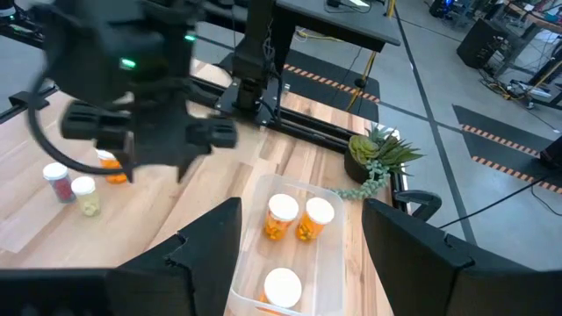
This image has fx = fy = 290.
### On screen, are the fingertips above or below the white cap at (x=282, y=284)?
In the photo, the fingertips are above the white cap at (x=282, y=284).

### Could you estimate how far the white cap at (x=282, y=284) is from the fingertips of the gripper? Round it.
Close to 11 in.

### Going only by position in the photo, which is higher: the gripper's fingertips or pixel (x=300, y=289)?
In the photo, the gripper's fingertips appear higher than pixel (x=300, y=289).

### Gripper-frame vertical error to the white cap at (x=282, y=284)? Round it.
Shift 8 in down.

